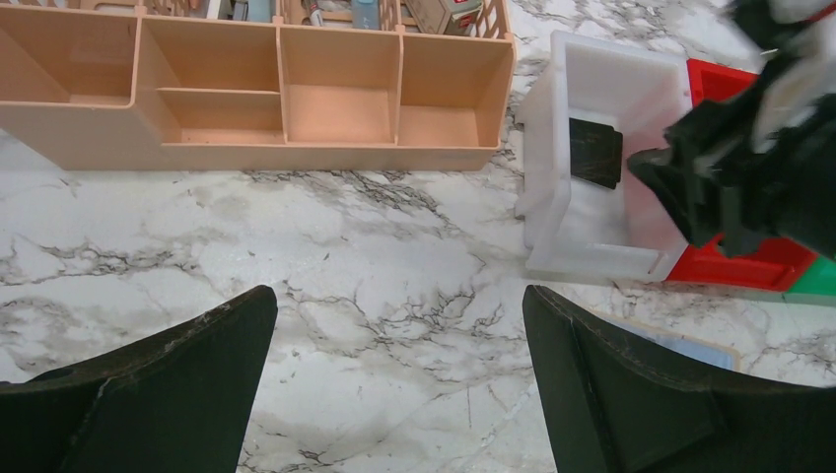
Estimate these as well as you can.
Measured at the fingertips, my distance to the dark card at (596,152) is 0.314 meters.
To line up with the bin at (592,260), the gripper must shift right.
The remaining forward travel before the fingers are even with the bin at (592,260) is 0.119 meters.
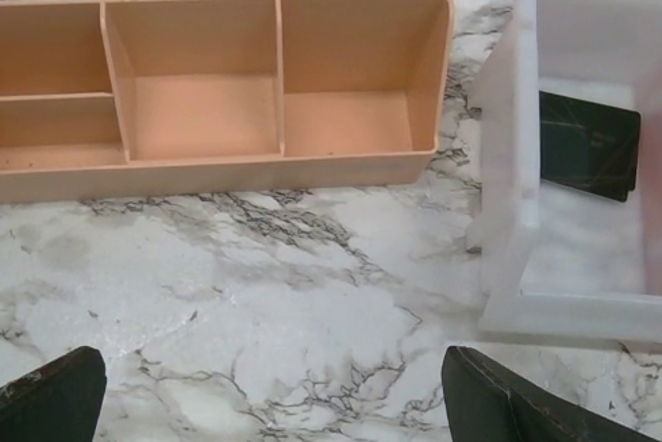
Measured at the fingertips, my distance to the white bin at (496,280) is 0.174 meters.
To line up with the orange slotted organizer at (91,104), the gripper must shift left.
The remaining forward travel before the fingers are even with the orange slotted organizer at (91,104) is 0.175 meters.
